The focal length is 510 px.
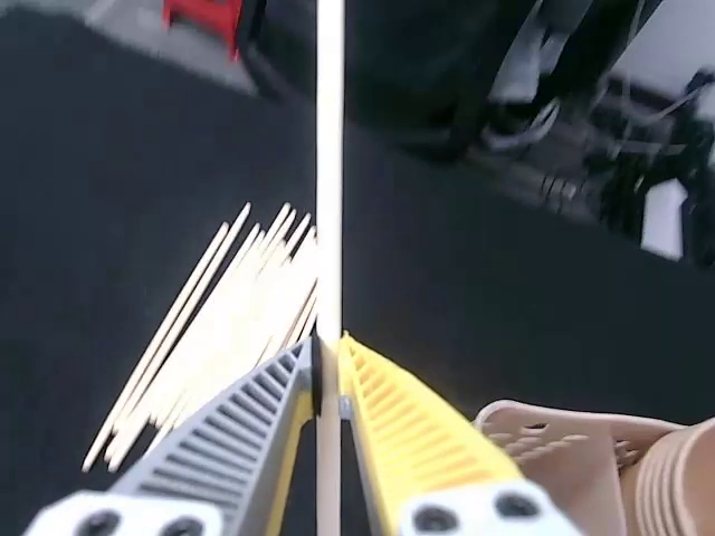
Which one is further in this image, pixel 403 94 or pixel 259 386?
pixel 403 94

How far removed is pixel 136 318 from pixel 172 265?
0.159 ft

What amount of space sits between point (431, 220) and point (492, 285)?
0.076 m

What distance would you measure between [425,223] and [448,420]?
35.8cm

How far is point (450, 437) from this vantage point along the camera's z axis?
92mm

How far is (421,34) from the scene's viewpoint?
2.276 ft

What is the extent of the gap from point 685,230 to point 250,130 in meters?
1.105

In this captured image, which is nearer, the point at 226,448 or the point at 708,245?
the point at 226,448

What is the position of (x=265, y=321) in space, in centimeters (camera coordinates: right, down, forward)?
(-6.0, 4.5, 38.1)

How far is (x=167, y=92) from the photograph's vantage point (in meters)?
0.468

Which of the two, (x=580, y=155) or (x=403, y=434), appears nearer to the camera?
(x=403, y=434)

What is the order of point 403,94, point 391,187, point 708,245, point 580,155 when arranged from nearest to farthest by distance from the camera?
point 391,187, point 403,94, point 708,245, point 580,155

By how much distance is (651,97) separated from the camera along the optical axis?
4.783ft

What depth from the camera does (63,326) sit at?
14.06 inches

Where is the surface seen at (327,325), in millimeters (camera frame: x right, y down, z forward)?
(-5, 17, 134)

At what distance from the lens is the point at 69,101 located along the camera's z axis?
0.447 meters

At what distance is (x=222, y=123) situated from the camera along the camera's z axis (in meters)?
0.462

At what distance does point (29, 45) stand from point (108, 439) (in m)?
0.372

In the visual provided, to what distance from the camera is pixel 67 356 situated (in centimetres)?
34.7

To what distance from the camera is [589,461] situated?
0.249 meters

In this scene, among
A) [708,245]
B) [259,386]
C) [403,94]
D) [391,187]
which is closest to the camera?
[259,386]

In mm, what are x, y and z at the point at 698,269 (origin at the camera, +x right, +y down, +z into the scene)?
(325, 8, 468)

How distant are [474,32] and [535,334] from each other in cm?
45.4
